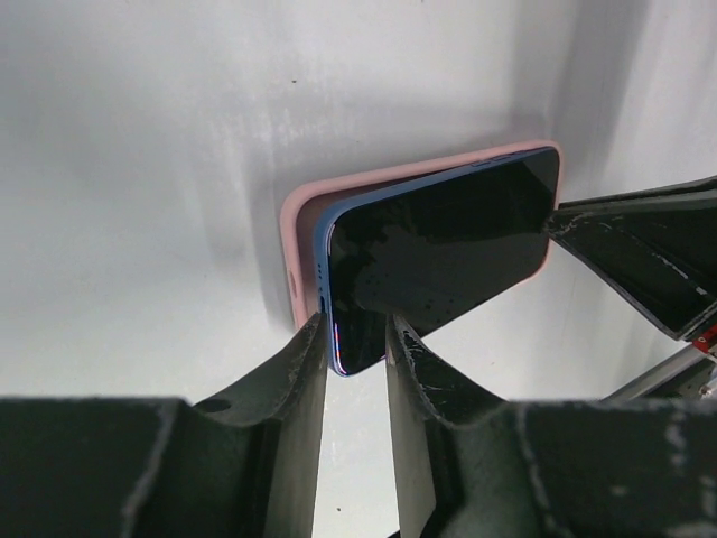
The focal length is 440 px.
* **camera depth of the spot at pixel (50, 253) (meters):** 0.132
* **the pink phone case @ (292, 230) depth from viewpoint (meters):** 0.161
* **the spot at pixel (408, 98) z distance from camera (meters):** 0.173
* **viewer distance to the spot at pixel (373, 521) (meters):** 0.277
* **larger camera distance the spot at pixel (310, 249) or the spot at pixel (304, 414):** spot at pixel (310, 249)
